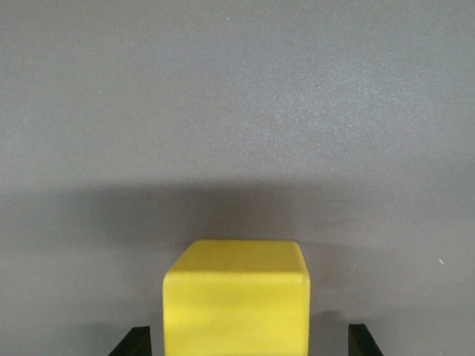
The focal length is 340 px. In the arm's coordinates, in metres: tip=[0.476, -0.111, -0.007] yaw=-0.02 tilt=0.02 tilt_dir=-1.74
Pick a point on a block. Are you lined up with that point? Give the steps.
Block: pixel (236, 334)
Going straight down, the gripper lands at: (250, 332)
Gap right in the image ≈ -0.001 m
Gap up in the image ≈ 0.022 m
Image right, in the arm's axes = (cos(yaw), sin(yaw)) = (cos(-0.02), sin(-0.02)) = (1.000, -0.020)
Image up, in the arm's axes = (-sin(yaw), cos(yaw)) = (0.020, 1.000)
Move = gap right * image right + gap up * image up = -0.001 * (1.000, -0.020) + 0.022 * (0.020, 1.000) = (-0.001, 0.022) m
New position = tip + move = (0.476, -0.111) + (-0.001, 0.022) = (0.475, -0.089) m
Distance to move = sqrt((-0.001)^2 + 0.022^2) = 0.022 m
Lined up (within 0.02 m)? 0.022 >= 0.02, so no
